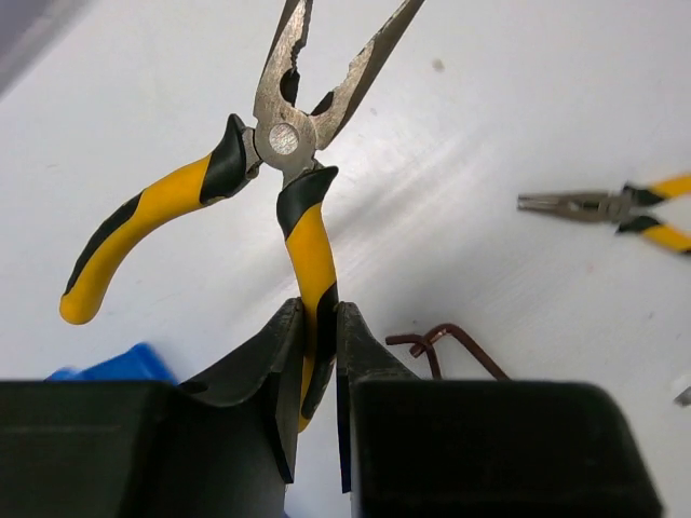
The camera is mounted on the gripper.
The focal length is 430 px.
<question>Looking at this photo, is pixel (427, 120) or pixel (370, 80) farther from where the picture was taken?</question>
<answer>Of pixel (427, 120) and pixel (370, 80), the one farther from the camera is pixel (427, 120).</answer>
<question>is pixel (65, 175) closer than 16 cm to the camera
Write 1 for yes and 0 for no.</question>
<answer>0</answer>
<question>What is the true 3D distance from pixel (370, 80) to pixel (640, 398), in centimetres?</question>
<answer>The distance from pixel (370, 80) to pixel (640, 398) is 31.2 cm.</answer>
<question>What distance is pixel (640, 398) from the camera at, in centimetres?</question>
<answer>Pixel (640, 398) sits 29.9 cm from the camera.</answer>
<question>Need depth of pixel (188, 328) from the camera. [centimetres]</question>
<answer>Pixel (188, 328) sits 34.1 cm from the camera.</answer>
